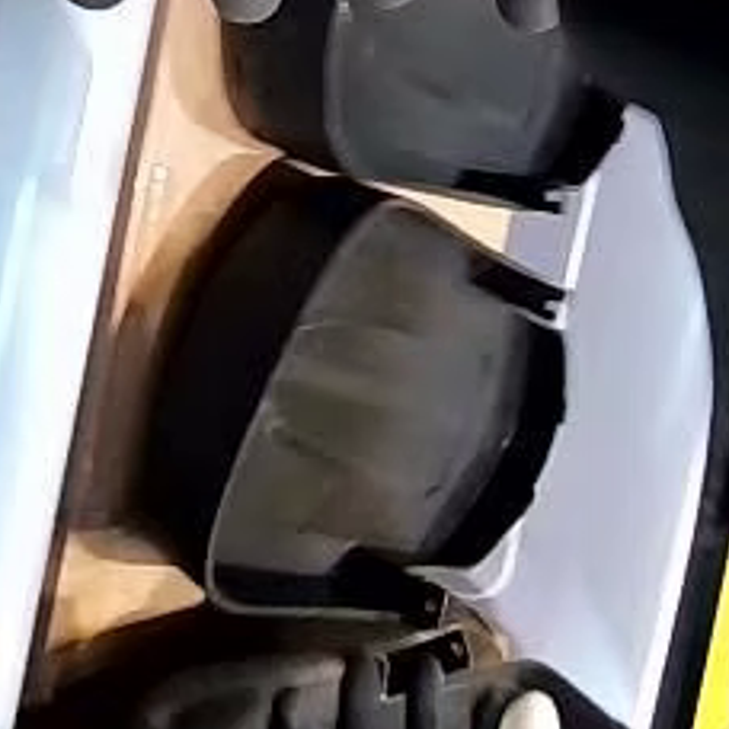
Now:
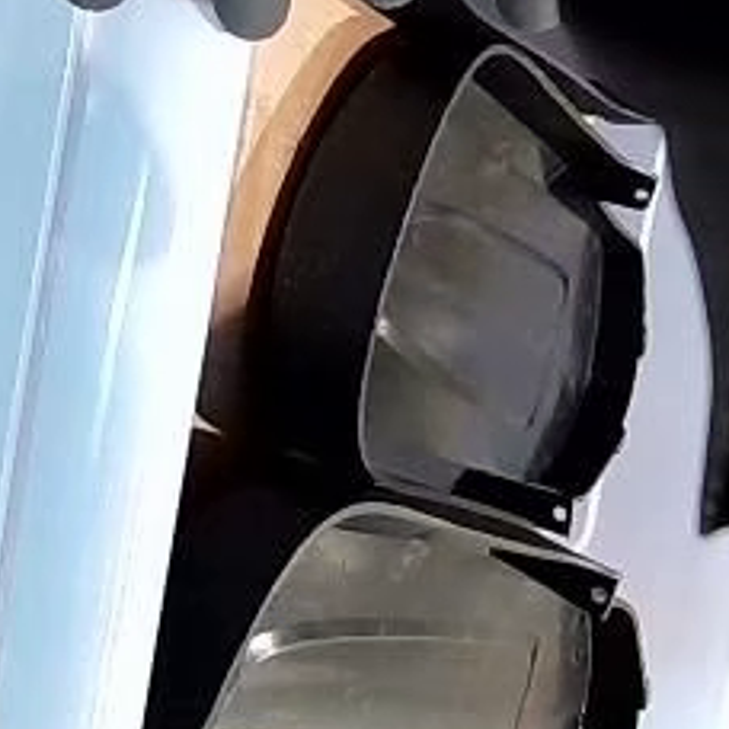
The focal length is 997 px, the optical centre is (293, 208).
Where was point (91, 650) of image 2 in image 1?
out of view
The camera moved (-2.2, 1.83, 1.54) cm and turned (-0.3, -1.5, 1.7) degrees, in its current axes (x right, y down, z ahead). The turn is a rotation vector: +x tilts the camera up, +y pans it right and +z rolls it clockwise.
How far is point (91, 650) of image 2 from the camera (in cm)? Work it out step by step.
In image 1: out of view, so can't triangulate
Depth ≈ 17.7 cm
